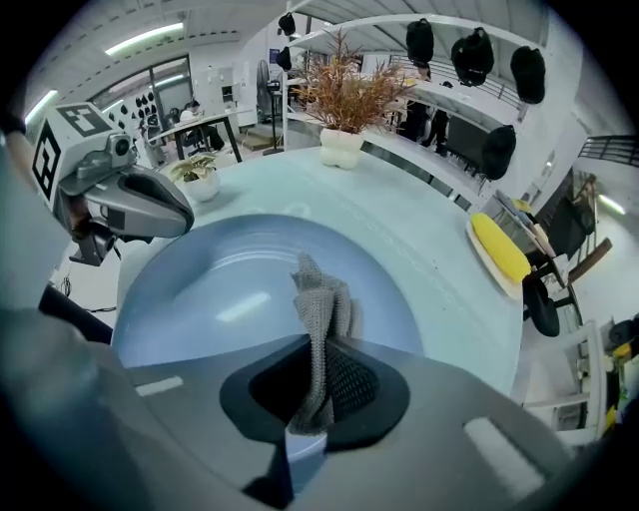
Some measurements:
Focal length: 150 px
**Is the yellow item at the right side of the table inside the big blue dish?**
No, it's outside the dish.

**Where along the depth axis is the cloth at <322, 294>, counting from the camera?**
Approx. 4.3 in

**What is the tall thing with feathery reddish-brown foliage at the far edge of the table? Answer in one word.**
Plant

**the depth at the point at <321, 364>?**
Approx. 3.6 in

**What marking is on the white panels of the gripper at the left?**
Black-and-white square marker patterns

